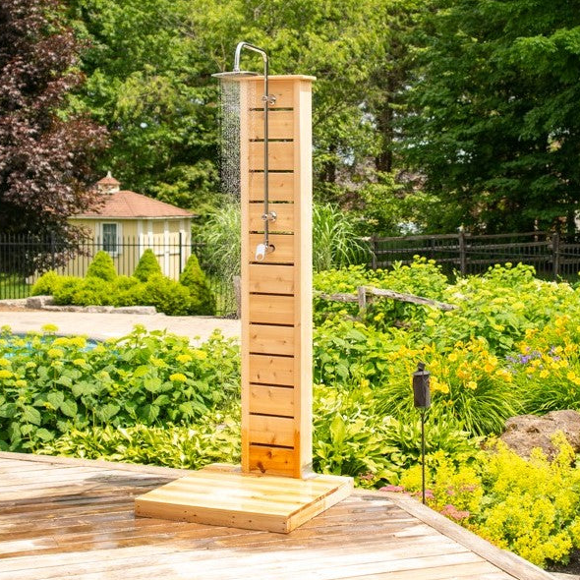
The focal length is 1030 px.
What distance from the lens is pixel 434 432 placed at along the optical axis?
22.2 feet

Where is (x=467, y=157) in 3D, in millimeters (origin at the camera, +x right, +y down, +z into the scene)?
(4069, -3032, 23781)

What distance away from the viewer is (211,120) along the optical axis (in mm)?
30611

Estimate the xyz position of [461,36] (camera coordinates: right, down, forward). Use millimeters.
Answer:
(4027, -5943, 24368)

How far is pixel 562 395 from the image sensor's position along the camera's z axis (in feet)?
25.3

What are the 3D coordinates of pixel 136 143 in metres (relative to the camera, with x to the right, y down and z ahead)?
(-4.47, -4.27, 30.06)

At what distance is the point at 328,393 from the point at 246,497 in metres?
2.46

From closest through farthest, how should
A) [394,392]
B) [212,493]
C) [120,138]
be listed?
[212,493], [394,392], [120,138]

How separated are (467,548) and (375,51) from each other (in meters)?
24.5

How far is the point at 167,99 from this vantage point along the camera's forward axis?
29.5 metres

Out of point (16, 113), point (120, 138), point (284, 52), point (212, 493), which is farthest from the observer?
point (120, 138)

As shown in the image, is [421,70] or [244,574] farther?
[421,70]

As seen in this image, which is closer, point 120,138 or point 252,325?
point 252,325

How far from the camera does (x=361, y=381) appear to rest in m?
7.80

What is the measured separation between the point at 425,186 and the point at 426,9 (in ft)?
21.5

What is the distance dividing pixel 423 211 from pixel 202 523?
916 inches

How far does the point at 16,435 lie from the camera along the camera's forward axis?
22.4 ft

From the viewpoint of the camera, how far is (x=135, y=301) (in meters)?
18.8

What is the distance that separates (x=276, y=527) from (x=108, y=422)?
2640 millimetres

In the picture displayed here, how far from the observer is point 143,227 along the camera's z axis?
2595 centimetres

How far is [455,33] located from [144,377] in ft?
62.8

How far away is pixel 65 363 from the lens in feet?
24.1
